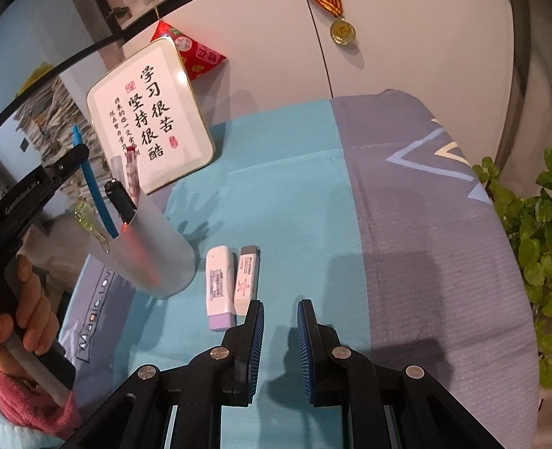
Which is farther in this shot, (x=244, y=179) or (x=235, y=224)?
(x=244, y=179)

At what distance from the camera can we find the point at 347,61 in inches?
18.43

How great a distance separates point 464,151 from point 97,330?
94.7 centimetres

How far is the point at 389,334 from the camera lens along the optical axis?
0.145 metres

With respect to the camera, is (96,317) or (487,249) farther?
(96,317)

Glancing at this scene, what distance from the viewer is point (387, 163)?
252 mm

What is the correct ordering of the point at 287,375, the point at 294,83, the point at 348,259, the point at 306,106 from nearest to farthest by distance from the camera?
the point at 287,375, the point at 348,259, the point at 306,106, the point at 294,83

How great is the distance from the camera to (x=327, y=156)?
28.9 cm

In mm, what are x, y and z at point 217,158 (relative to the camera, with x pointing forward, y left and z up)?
(367, 92, 105)

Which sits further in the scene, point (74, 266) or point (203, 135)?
point (74, 266)

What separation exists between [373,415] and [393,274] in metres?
0.147

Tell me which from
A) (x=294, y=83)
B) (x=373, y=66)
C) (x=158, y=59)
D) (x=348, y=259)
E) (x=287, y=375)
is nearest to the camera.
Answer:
(x=287, y=375)

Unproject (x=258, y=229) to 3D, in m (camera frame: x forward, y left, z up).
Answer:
(0.247, 0.017, -0.005)

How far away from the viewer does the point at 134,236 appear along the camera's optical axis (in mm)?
173

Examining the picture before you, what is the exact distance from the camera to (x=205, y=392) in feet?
0.186

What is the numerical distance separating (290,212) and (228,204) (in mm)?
83

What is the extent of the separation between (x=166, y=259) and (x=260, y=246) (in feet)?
0.297

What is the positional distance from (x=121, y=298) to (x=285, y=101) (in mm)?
585

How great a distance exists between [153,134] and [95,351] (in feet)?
1.068

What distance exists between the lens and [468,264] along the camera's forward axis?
0.504 feet

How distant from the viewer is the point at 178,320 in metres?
0.205

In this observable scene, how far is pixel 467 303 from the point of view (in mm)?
135

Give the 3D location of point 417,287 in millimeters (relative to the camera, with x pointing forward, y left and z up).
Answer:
(160, -110, -47)
